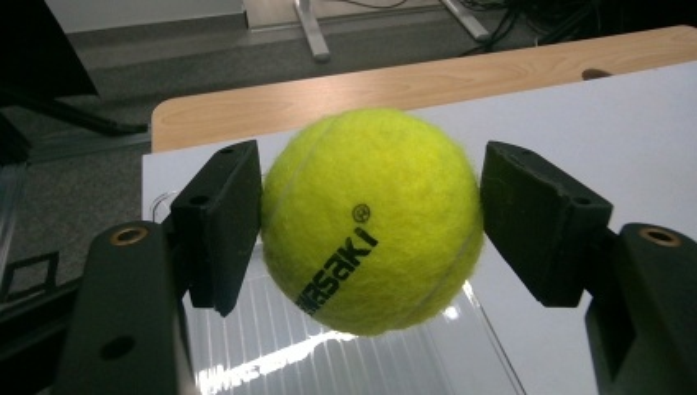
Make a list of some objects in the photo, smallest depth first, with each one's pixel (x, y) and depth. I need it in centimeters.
- clear plastic container: [265, 344]; 22.8 cm
- white board: [632, 139]; 37.2 cm

